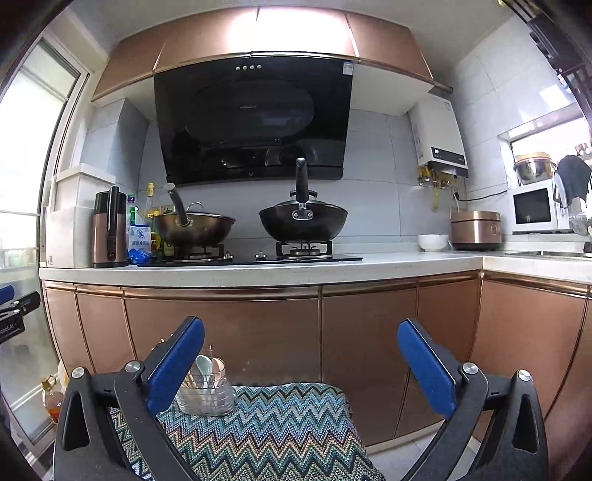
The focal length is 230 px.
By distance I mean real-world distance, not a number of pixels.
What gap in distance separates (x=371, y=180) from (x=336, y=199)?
23.6cm

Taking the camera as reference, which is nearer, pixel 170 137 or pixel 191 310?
pixel 191 310

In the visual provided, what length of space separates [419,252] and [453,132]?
0.828 m

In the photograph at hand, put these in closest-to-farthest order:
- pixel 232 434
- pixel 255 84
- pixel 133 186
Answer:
pixel 232 434 < pixel 255 84 < pixel 133 186

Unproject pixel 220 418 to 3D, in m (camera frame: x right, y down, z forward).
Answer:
(-0.186, 0.383, 0.398)

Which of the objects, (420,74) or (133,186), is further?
(133,186)

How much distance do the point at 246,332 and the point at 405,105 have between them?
4.505 feet

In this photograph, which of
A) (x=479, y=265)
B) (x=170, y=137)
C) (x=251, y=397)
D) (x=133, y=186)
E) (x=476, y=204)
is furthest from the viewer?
(x=476, y=204)

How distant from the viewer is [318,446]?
32.1 centimetres

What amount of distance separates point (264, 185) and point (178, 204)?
23.61 inches

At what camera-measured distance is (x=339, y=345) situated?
57.2 centimetres

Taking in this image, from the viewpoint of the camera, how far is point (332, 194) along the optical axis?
1136 mm

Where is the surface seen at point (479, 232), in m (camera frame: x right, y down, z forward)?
(0.904, -0.099, 0.895)

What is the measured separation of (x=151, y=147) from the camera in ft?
3.330

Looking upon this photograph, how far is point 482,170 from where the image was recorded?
104.0cm

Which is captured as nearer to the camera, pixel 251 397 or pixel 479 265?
pixel 251 397

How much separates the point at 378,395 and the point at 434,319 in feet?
0.986

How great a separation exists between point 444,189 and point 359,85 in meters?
0.821

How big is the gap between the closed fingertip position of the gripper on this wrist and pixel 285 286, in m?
0.421

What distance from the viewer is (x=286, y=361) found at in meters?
0.559

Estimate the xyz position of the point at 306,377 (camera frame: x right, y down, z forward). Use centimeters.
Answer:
(1.5, 35.0, 56.7)

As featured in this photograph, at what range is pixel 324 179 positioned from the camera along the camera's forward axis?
43.80 inches

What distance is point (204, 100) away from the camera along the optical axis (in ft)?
2.351

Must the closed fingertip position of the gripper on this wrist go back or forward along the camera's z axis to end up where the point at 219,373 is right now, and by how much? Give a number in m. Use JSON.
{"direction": "forward", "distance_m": 0.290}

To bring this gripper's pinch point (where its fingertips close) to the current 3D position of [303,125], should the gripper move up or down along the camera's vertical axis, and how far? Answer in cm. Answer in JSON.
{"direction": "up", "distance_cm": 52.4}

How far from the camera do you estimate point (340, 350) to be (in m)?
0.573

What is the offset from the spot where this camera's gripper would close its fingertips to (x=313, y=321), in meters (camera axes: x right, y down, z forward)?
(0.031, 0.139, 0.432)
